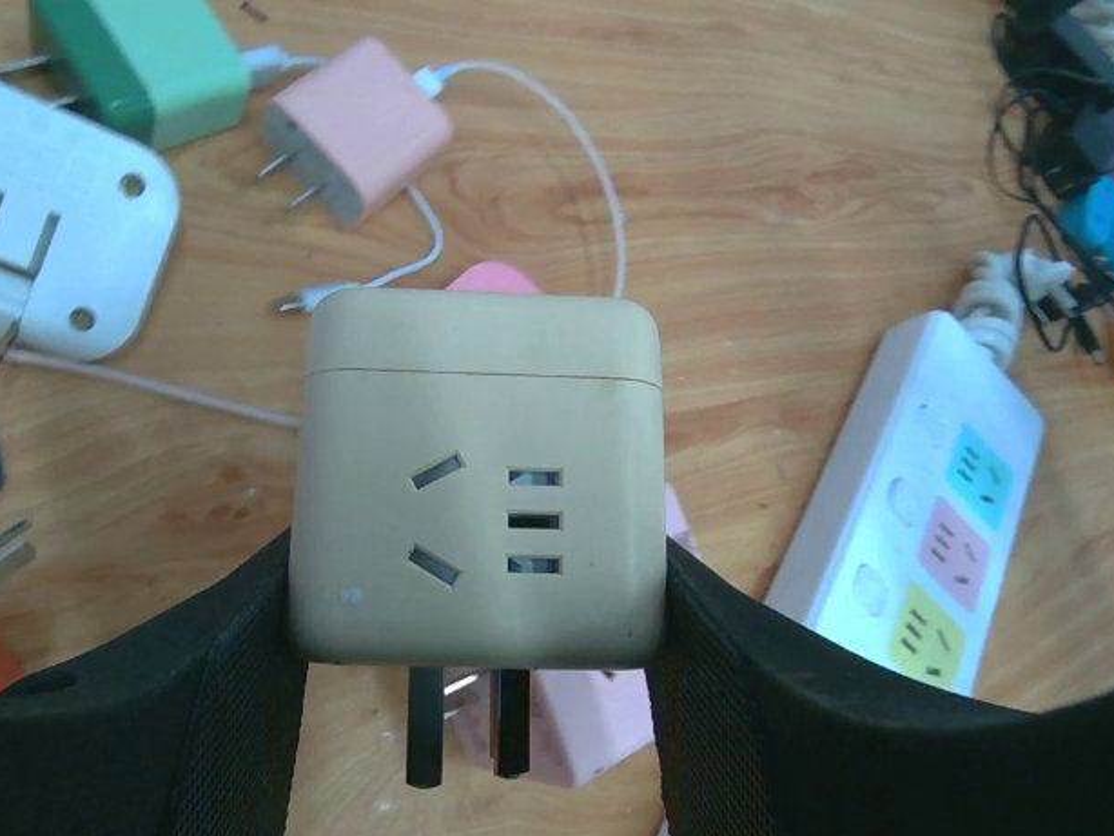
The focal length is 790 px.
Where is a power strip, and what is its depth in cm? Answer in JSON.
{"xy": [893, 570], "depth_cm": 28.1}
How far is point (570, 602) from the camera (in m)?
0.109
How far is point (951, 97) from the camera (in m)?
0.456
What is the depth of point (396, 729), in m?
0.218
